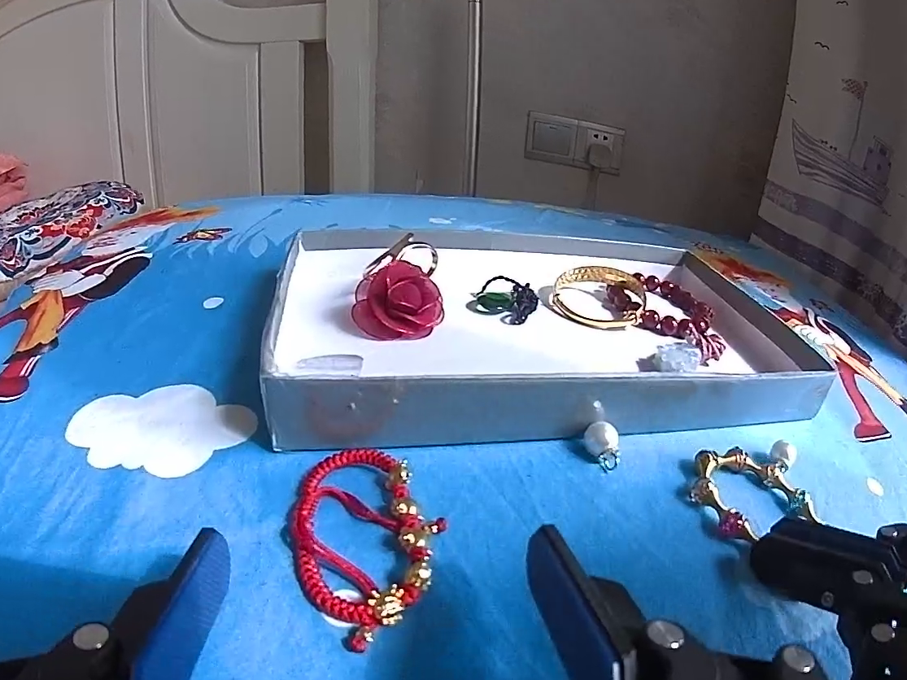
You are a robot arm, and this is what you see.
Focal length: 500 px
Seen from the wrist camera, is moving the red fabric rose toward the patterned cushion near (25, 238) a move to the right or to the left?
left
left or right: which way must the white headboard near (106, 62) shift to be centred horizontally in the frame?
right
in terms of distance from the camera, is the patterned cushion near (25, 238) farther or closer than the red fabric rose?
farther
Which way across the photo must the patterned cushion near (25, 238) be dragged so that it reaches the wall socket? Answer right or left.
right
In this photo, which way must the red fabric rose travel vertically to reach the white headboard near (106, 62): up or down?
up
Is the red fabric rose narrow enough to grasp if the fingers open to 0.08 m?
Yes.
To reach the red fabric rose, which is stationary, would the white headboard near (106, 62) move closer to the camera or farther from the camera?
closer
